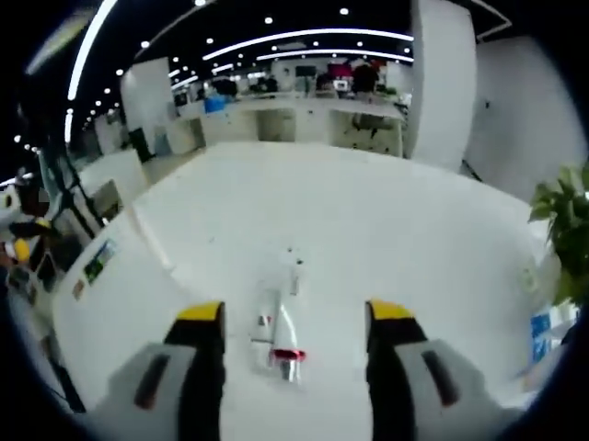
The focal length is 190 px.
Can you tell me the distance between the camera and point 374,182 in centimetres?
51.9

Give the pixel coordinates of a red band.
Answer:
(289, 354)

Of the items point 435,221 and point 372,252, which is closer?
point 372,252

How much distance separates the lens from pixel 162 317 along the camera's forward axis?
0.239 metres

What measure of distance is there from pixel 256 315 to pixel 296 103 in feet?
8.440

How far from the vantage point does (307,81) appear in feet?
13.997

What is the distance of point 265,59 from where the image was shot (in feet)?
12.547

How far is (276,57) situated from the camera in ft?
12.601

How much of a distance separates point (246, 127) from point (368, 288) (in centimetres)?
263.0

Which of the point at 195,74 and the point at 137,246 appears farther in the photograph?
the point at 195,74

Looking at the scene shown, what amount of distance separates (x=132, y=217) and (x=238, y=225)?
234 millimetres

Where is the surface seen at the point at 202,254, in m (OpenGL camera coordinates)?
(-0.187, -0.074, -0.350)

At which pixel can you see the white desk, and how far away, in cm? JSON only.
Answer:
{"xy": [386, 220], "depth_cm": 39.2}

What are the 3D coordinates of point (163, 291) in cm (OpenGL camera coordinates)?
(-24.7, -13.8, -27.9)

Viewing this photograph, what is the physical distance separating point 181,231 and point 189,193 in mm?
194

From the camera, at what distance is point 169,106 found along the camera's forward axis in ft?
9.073

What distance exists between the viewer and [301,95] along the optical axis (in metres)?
4.455

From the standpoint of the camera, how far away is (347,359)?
0.193 meters

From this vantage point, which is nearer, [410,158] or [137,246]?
[137,246]
